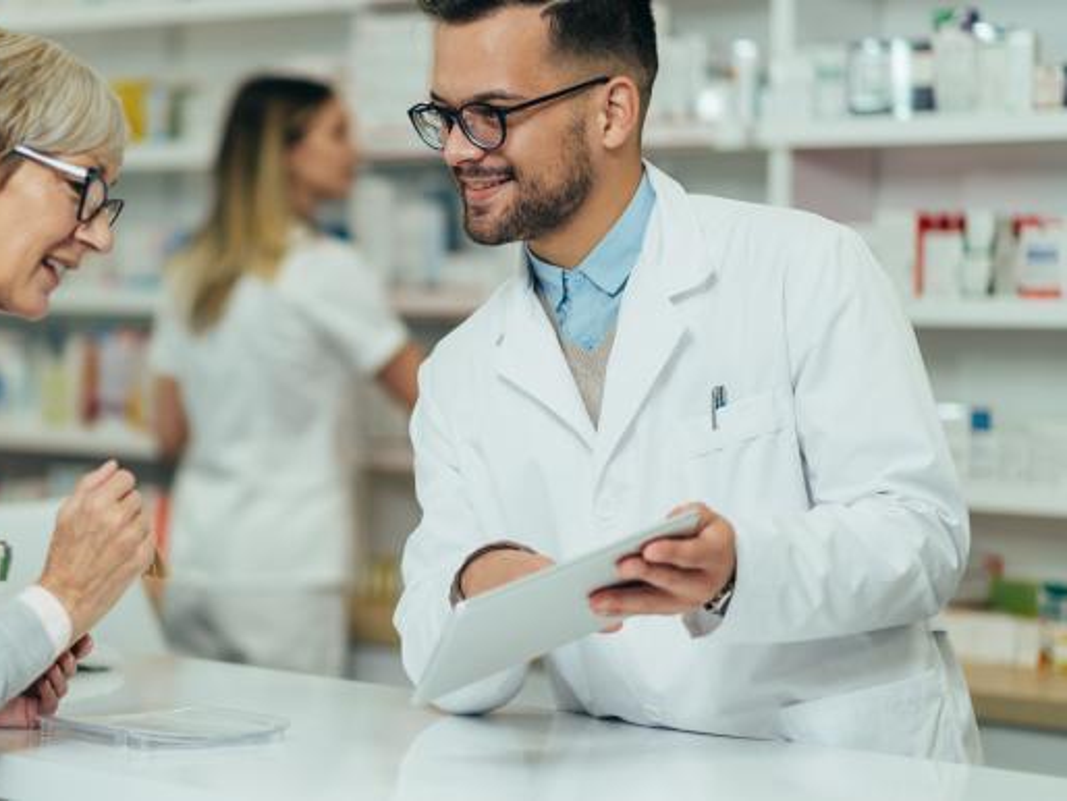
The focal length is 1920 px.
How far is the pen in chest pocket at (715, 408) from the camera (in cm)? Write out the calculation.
Opposite edges: (717, 384), (717, 430)
Real span ≈ 5.2 cm
Span in pixels = 430 − 384 = 46 px
Depth = focal length × real span / span in pixels = 1920 × 5.2 / 46 = 217.0 cm
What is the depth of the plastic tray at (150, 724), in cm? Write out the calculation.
Opposite edges: (42, 727), (288, 727)
Real span ≈ 26.3 cm
Span in pixels = 288 − 42 = 246 px
Depth = focal length × real span / span in pixels = 1920 × 26.3 / 246 = 205.3 cm
